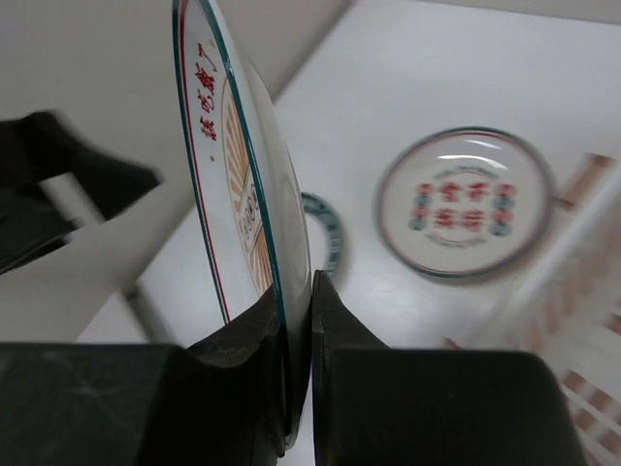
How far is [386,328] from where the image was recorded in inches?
17.72

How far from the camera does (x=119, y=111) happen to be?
1.906ft

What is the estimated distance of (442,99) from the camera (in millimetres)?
545

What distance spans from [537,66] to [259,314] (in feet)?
1.806

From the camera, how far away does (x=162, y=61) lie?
1.924 ft

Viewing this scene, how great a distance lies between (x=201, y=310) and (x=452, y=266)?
0.389m

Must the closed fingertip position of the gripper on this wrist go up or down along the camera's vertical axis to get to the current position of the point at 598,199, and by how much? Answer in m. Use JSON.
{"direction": "up", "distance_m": 0.039}

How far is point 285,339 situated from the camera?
0.302 ft

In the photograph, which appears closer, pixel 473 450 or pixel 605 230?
pixel 473 450

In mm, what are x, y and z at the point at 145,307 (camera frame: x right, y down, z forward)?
(-311, 138, 677)

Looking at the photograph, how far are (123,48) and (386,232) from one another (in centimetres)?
45.9

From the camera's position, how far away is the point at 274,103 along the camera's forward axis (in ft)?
2.410

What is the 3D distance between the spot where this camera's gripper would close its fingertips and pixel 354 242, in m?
0.374

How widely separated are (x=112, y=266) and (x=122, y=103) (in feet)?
0.969

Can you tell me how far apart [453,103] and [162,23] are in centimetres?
44.3

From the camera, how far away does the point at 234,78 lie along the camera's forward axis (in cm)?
10.3

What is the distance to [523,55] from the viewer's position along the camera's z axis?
51.0cm

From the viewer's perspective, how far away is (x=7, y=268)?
224 millimetres

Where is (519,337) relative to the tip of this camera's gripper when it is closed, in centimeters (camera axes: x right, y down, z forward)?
(15.2, 5.9, 12.7)

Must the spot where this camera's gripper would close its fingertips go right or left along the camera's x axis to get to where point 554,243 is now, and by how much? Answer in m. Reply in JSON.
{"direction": "right", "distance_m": 0.162}

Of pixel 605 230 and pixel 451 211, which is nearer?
pixel 605 230

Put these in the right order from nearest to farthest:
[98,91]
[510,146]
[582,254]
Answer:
1. [582,254]
2. [510,146]
3. [98,91]

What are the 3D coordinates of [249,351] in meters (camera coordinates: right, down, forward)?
(-0.013, 0.022, 0.070)

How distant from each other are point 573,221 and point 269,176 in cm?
23.5

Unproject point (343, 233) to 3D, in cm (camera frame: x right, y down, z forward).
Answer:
(3.5, 0.4, 53.3)

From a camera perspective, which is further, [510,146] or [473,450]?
[510,146]

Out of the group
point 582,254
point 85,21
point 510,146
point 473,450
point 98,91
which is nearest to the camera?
point 473,450
